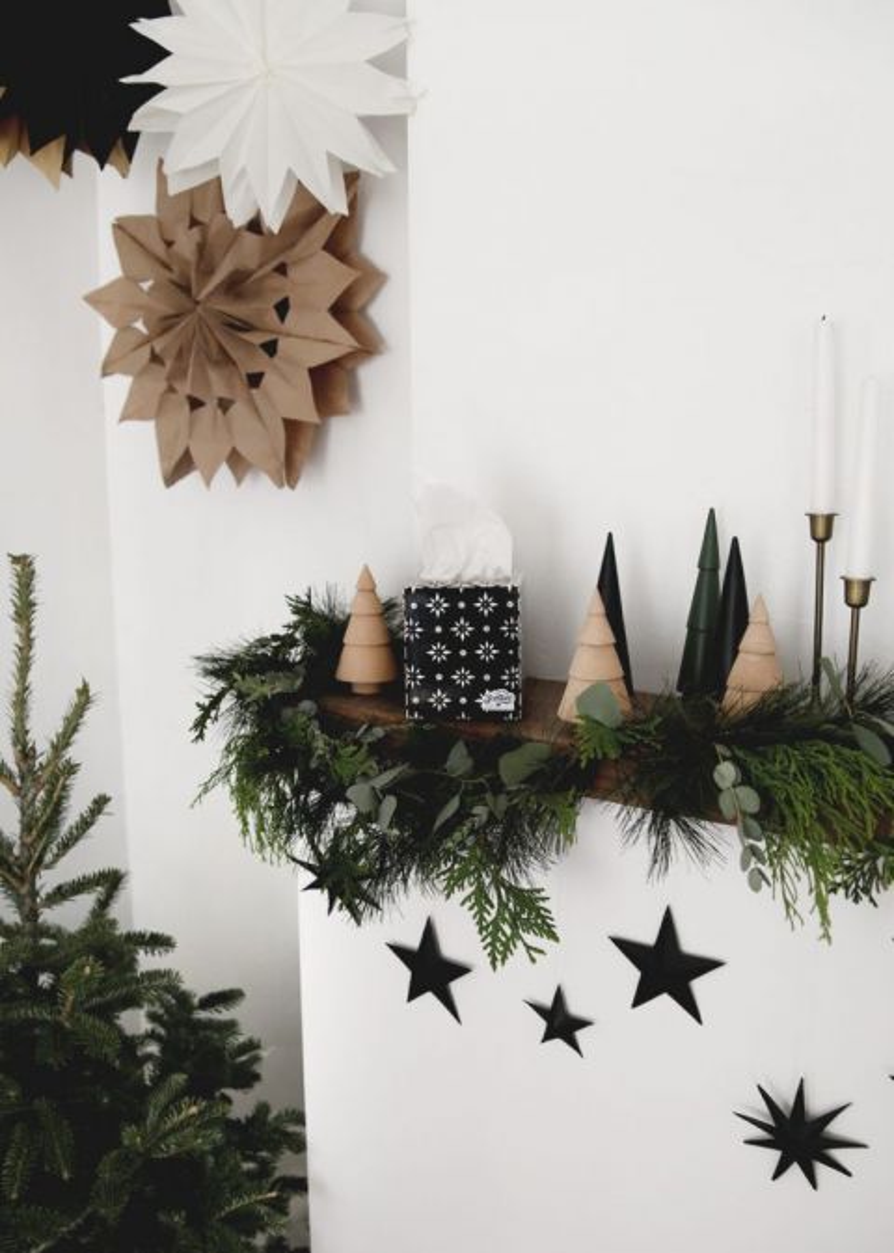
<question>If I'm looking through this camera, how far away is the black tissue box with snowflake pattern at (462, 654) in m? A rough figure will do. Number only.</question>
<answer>1.4</answer>
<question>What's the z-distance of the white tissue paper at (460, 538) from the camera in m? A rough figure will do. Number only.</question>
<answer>1.5</answer>
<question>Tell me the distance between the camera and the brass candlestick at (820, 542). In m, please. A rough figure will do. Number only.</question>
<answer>1.3</answer>
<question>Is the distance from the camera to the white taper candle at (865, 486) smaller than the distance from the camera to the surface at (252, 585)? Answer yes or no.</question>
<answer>Yes</answer>
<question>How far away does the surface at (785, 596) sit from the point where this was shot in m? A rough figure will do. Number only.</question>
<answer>1.4</answer>
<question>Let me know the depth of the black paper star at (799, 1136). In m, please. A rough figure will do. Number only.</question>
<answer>1.4</answer>
